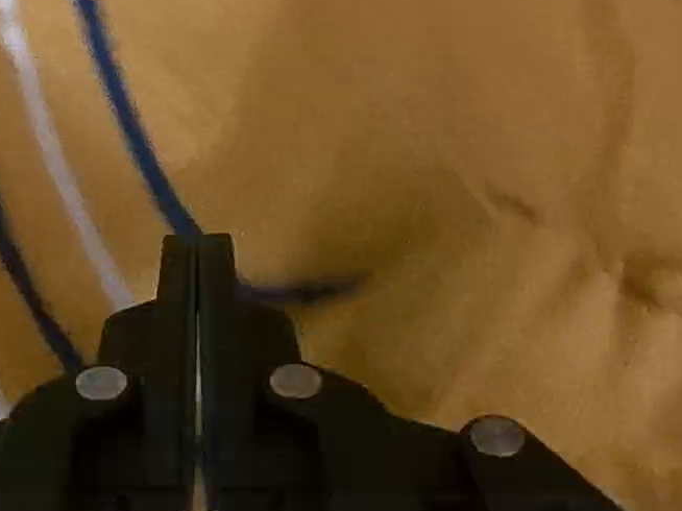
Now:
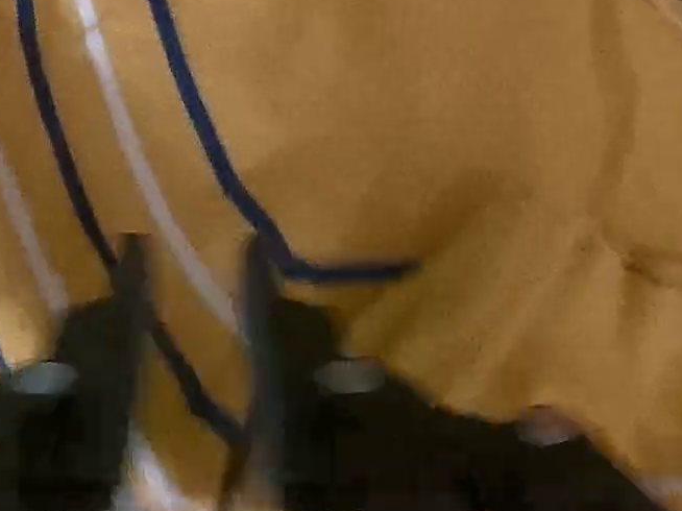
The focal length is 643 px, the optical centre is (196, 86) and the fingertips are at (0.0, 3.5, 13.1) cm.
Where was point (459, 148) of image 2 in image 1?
[422, 135]
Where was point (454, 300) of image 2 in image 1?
[414, 317]
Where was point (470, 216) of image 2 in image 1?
[435, 215]
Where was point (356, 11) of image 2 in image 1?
out of view
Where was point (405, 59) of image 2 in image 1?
[359, 35]
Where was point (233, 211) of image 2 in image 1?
[160, 217]
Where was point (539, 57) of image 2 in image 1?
[521, 34]
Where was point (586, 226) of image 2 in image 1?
[572, 227]
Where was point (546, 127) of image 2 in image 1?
[528, 114]
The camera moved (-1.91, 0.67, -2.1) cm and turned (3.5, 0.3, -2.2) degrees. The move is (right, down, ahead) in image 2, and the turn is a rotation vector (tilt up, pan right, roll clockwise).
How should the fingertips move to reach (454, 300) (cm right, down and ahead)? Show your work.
In image 1: (414, 317)
Lens distortion: noticeable, but triangulation still works here
With the camera's turn undone = (414, 317) rotated by (-3.5, -0.3, 2.2) degrees = (406, 370)
Disparity in y = 370 - 300 = 70 px
Pixels from centre = 370 - 86 = 284 px
Depth = (focal length * move down - pixels from centre * move ahead) / disparity = (643 * 0.67 - 284 * (-2.1)) / 70 = (430.81 - (-596.4)) / 70 = 1027.21 / 70 = 14.7 cm
Right of the camera ≈ 6.5 cm
Down from the camera ≈ 5.4 cm
Offset = (right, down, depth) - fingertips = (6.5, 5.4, 14.7) - (0.0, 3.5, 13.1) = (6.5, 1.9, 1.6) cm
Between the fingers? no
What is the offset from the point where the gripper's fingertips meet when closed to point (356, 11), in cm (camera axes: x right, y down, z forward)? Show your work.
In image 1: out of view, so can't triangulate
Depth by eye ≈ 16.8 cm
Right of the camera = (x - centre x) * depth / focal length = (356 - 196) * 16.8 / 643 = 4.2 cm
Down from the camera = (y - centre y) * depth / focal length = (11 - 86) * 16.8 / 643 = -2.0 cm
Offset = (right, down, depth) - fingertips = (4.2, -2.0, 16.8) - (0.0, 3.5, 13.1) = (4.2, -5.5, 3.7) cm
Between the fingers? no
